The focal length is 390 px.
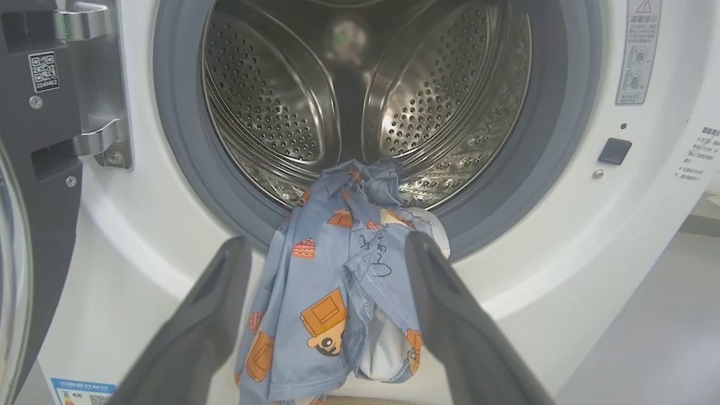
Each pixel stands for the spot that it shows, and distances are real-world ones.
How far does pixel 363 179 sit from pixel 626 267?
0.909 feet

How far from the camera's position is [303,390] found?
31.2 cm

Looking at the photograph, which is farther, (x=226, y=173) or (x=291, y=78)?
(x=291, y=78)

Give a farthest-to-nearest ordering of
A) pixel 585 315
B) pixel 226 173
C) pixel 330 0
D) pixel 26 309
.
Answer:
1. pixel 330 0
2. pixel 585 315
3. pixel 226 173
4. pixel 26 309

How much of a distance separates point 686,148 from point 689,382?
698mm

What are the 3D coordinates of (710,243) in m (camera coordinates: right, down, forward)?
(1.149, 0.137, 1.323)

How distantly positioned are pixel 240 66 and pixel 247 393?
0.482m

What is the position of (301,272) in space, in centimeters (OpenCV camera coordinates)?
(-5.2, 6.0, 33.3)

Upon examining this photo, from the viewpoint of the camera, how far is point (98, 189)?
29.6 centimetres

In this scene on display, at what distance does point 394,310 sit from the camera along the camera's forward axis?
0.326m

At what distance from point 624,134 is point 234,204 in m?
0.328

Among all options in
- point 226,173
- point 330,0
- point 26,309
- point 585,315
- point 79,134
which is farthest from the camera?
point 330,0

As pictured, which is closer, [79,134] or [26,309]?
[26,309]

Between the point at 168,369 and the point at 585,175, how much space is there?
36.6 cm

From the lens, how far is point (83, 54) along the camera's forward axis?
0.788ft

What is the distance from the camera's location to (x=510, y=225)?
0.366 meters

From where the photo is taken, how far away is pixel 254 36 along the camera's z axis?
0.588 metres

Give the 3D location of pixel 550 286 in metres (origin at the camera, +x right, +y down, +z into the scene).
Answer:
(0.181, 0.081, 0.388)

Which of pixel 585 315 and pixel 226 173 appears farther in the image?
pixel 585 315

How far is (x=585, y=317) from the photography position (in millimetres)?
417

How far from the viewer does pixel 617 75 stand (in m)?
0.305

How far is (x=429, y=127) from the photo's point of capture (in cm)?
69.6

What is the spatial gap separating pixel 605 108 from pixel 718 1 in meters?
0.095
